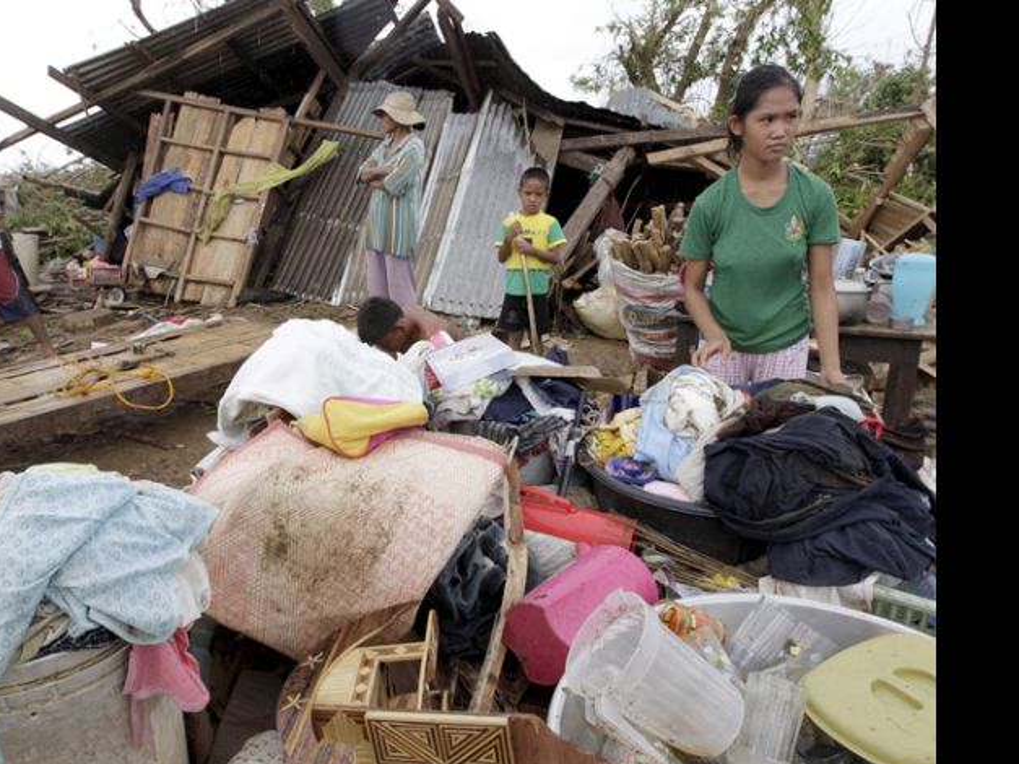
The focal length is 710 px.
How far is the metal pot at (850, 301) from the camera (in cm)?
344.3
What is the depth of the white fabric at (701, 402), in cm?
276.2
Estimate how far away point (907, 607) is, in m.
2.217
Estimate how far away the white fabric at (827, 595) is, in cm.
225.0
